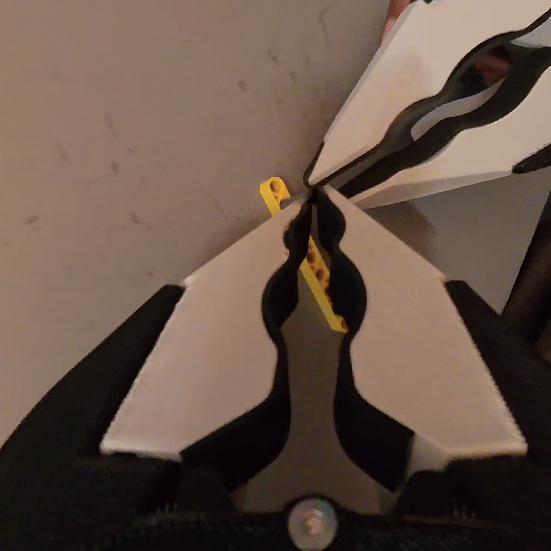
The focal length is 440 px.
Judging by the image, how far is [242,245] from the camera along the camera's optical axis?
111 millimetres

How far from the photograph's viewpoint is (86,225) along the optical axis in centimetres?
14.8

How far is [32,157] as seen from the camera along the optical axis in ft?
0.463

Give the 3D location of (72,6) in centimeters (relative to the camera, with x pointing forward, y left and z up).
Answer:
(14.5, 6.6, 9.0)

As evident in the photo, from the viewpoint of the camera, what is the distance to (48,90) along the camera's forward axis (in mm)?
143

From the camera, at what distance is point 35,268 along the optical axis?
142mm

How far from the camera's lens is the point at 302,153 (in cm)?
18.4

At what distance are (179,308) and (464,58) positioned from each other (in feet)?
0.362

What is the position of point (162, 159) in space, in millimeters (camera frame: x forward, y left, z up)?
(158, 40, 43)

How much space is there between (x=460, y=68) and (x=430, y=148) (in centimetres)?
2.6

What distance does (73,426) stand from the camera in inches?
2.85

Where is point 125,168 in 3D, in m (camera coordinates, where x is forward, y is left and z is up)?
(0.153, 0.051, 0.038)

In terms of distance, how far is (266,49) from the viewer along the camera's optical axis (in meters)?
0.177

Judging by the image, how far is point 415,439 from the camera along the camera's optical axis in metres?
0.066
